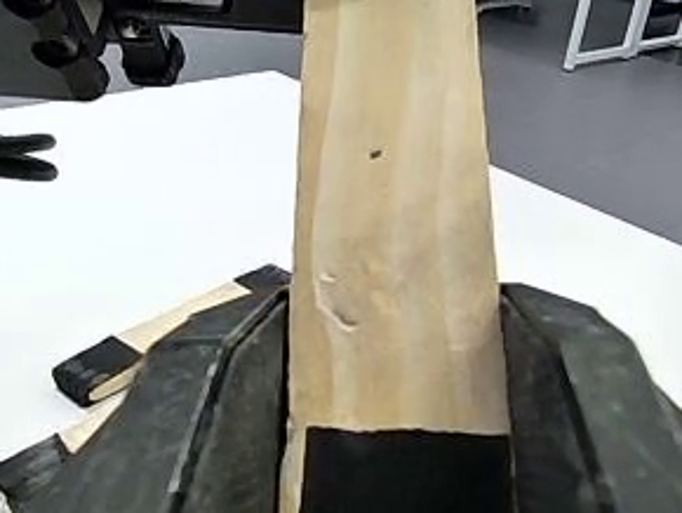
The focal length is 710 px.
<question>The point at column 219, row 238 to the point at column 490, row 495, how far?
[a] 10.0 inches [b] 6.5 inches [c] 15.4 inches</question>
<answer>c</answer>
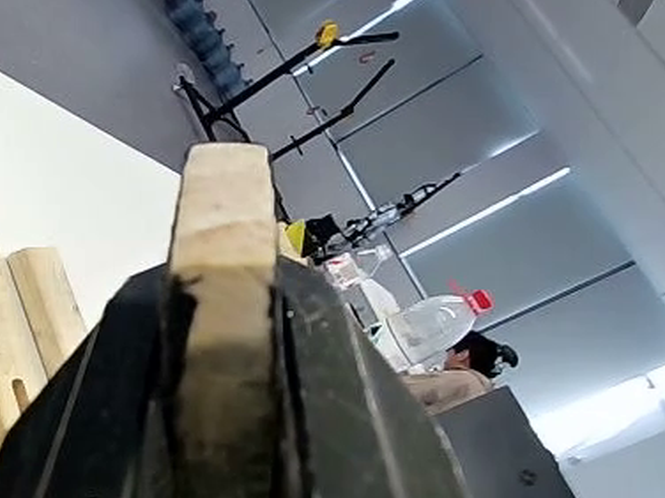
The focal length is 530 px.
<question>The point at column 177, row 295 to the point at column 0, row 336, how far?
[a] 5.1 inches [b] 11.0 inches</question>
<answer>b</answer>
